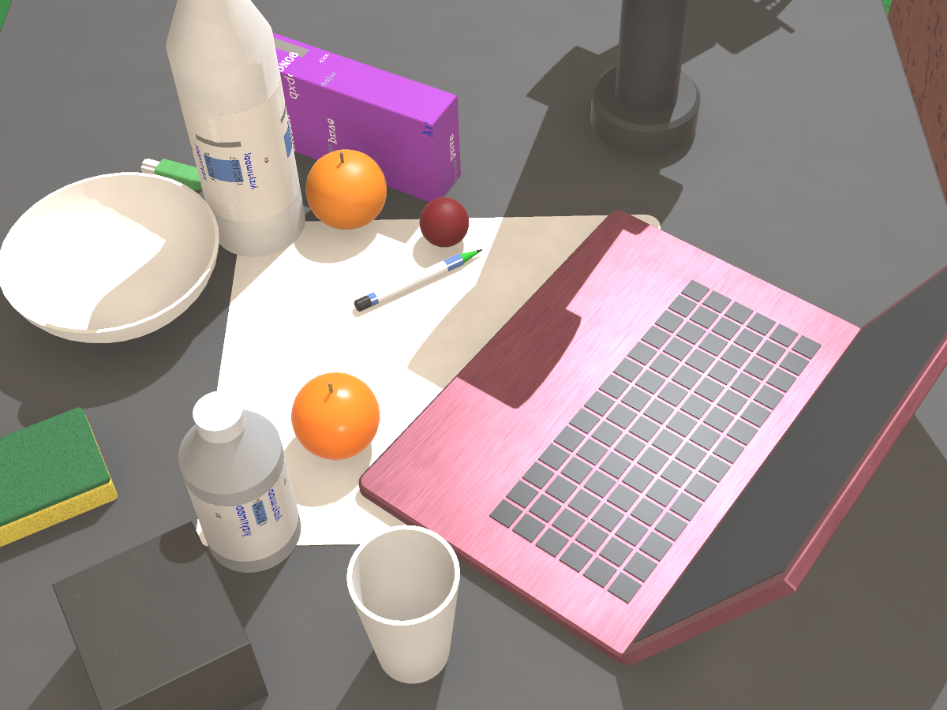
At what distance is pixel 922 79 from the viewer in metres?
1.383

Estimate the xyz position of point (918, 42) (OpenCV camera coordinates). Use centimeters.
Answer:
(47.8, -33.5, 139.7)

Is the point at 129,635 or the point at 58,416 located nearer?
the point at 129,635

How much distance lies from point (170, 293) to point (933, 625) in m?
0.608

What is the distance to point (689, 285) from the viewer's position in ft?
3.285

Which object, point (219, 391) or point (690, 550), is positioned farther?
point (690, 550)

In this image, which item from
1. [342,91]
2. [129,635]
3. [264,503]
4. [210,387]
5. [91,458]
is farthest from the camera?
[342,91]

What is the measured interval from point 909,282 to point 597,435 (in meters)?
0.295

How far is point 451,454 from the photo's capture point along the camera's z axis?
910 millimetres

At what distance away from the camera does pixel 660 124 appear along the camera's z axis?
1.086 metres

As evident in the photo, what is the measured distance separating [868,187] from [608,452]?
359 mm

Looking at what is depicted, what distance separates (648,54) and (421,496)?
41.4cm

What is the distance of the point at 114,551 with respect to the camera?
88.3cm

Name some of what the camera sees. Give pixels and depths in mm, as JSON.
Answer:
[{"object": "bowl", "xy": [110, 257], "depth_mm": 1048}, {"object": "laptop", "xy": [660, 439], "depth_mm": 913}]

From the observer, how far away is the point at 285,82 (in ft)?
3.494

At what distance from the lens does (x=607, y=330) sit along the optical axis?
0.977 meters

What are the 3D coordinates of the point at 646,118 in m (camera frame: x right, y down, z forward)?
(0.145, -0.198, 1.091)

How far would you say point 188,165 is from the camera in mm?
1101
